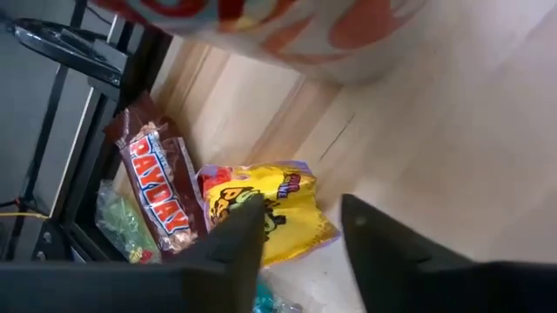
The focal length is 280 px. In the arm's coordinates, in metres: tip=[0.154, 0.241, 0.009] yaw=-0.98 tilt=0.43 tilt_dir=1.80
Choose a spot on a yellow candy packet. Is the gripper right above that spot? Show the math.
Yellow candy packet: at (278, 204)
Where the gripper would land: (306, 207)
Gap right in the picture ≈ -0.009 m
Gap up in the picture ≈ 0.003 m
Picture right, in the arm's axes = (cos(yaw), sin(yaw)) = (cos(-0.98), sin(-0.98)) = (0.557, -0.830)
Picture up, in the arm's axes = (-sin(yaw), cos(yaw)) = (0.830, 0.557)
Move = gap right * picture right + gap up * picture up = -0.009 * (0.557, -0.830) + 0.003 * (0.830, 0.557) = (-0.003, 0.009) m
New position = tip + move = (0.154, 0.241) + (-0.003, 0.009) = (0.151, 0.250) m
Length of the move = sqrt((-0.003)^2 + 0.009^2) = 0.009 m
Lined up (within 0.02 m)? 0.009 < 0.02, so yes
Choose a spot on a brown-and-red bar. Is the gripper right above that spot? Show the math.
Brown-and-red bar: at (157, 188)
Where the gripper would land: (306, 207)
Gap right in the picture ≈ -0.090 m
Gap up in the picture ≈ -0.006 m, ignoring height (the point only appears above the landing spot because of the viewpoint)
Picture right, in the arm's axes = (cos(yaw), sin(yaw)) = (cos(-0.98), sin(-0.98)) = (0.557, -0.830)
Picture up, in the arm's axes = (-sin(yaw), cos(yaw)) = (0.830, 0.557)
Move = gap right * picture right + gap up * picture up = -0.090 * (0.557, -0.830) + (-0.006) * (0.830, 0.557) = (-0.055, 0.071) m
New position = tip + move = (0.154, 0.241) + (-0.055, 0.071) = (0.099, 0.312) m
Length of the move = sqrt((-0.055)^2 + 0.071^2) = 0.090 m
Lined up (within 0.02 m)? 0.090 >= 0.02, so no
